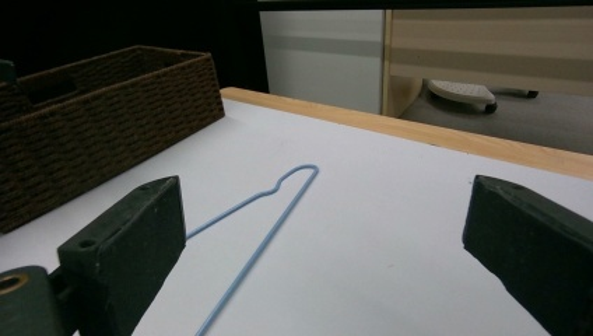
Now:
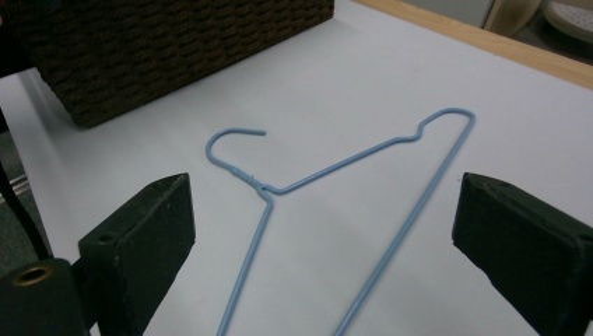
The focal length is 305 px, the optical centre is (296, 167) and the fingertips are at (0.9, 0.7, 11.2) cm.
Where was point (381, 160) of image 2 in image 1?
[246, 211]
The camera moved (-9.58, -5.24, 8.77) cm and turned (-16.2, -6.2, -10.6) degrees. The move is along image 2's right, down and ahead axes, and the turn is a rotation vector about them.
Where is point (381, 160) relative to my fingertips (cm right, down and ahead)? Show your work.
Same point in image 1: (246, 211)
Lens distortion: small
With the camera's turn undone = (246, 211) rotated by (16.2, 6.2, 10.6) degrees = (280, 118)
Parallax in x = 280 - 381 = -101 px
Pixels from centre = 280 - 296 = -16 px
Depth = (focal length * move right - pixels from centre * move ahead) / parallax = (305 * (-9.58) - (-16) * 8.77) / (-101) = (-2921.9 - (-140.32)) / (-101) = -2781.58 / (-101) = 27.5 cm
Right of the camera = (x - centre x) * depth / focal length = (381 - 296) * 27.5 / 305 = 7.7 cm
Down from the camera = (y - centre y) * depth / focal length = (160 - 167) * 27.5 / 305 = -0.6 cm
From the fingertips = (right, down, depth) - fingertips = (7.7, -0.6, 27.5) - (0.9, 0.7, 11.2) = (6.8, -1.3, 16.3) cm
Would closing now pinch that exact spot? no
